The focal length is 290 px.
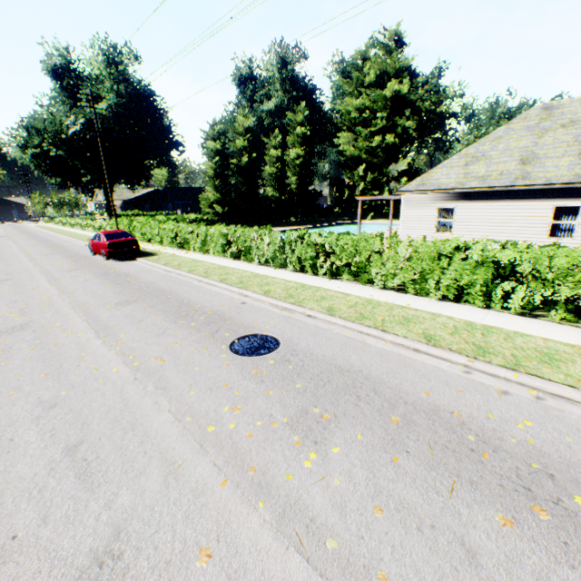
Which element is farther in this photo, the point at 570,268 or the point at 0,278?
the point at 0,278

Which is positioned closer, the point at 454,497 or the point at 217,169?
the point at 454,497

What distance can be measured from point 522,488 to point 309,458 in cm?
231

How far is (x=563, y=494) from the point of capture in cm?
305

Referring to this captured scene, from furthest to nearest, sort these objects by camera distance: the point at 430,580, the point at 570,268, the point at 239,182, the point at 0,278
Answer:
the point at 239,182 → the point at 0,278 → the point at 570,268 → the point at 430,580

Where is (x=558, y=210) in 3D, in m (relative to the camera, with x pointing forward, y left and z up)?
(13.35, -12.33, 3.69)

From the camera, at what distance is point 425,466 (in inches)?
135

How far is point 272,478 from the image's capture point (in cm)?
332

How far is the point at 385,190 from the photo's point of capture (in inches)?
1604

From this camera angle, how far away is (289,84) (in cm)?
4691

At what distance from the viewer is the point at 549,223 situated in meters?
13.5

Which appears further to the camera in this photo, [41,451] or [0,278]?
[0,278]

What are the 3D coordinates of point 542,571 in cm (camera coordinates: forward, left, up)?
(243, -211, -235)

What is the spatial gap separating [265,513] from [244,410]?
1.60m

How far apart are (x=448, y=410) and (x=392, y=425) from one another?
3.11 ft

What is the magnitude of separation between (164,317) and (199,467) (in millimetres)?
5520

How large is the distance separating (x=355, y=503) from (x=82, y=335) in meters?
7.30

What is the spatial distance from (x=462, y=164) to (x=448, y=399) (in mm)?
16439

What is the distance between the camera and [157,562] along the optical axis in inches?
101

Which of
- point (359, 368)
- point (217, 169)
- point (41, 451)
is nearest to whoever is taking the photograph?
point (41, 451)

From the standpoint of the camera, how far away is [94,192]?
61.5 m

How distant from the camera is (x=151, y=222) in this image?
2284 cm

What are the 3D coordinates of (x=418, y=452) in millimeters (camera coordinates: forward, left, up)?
(3605, -1583, -2011)
